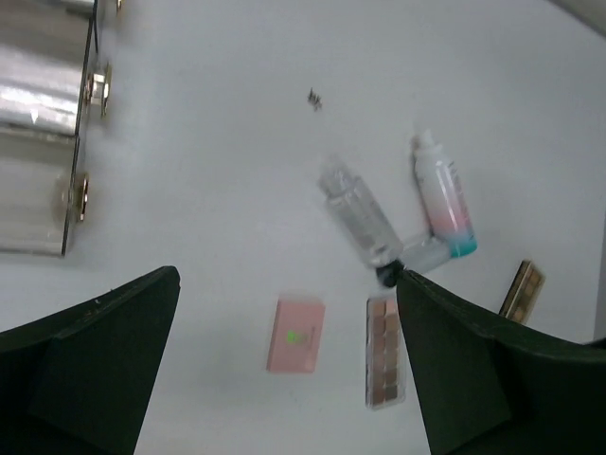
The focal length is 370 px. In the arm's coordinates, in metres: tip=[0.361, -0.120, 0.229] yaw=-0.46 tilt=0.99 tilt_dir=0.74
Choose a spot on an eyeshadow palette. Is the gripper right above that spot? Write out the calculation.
Eyeshadow palette: at (385, 353)
Spot straight below the gripper: (180, 253)
Error right in the image ≈ 0.235 m
Error up in the image ≈ -0.120 m
Image right, in the arm's axes = (cos(yaw), sin(yaw)) = (cos(-0.46), sin(-0.46)) = (0.896, -0.444)
Image up, in the arm's axes = (-sin(yaw), cos(yaw)) = (0.444, 0.896)
Move = error right * image right + error up * image up = 0.235 * (0.896, -0.444) + (-0.120) * (0.444, 0.896) = (0.157, -0.212) m
New position = tip + move = (0.361, -0.120) + (0.157, -0.212) = (0.518, -0.332) m
Distance to move = sqrt(0.157^2 + (-0.212)^2) = 0.264 m
Lined up (within 0.02 m)? 0.264 >= 0.02, so no
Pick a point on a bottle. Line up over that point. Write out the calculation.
Bottle: at (436, 174)
Spot straight below the gripper: (180, 253)
Error right in the image ≈ 0.270 m
Error up in the image ≈ 0.087 m
Image right, in the arm's axes = (cos(yaw), sin(yaw)) = (cos(-0.46), sin(-0.46)) = (0.896, -0.444)
Image up, in the arm's axes = (-sin(yaw), cos(yaw)) = (0.444, 0.896)
Move = error right * image right + error up * image up = 0.270 * (0.896, -0.444) + 0.087 * (0.444, 0.896) = (0.281, -0.042) m
New position = tip + move = (0.361, -0.120) + (0.281, -0.042) = (0.642, -0.162) m
Distance to move = sqrt(0.281^2 + (-0.042)^2) = 0.284 m
Already lined up (within 0.02 m)? 0.284 >= 0.02, so no
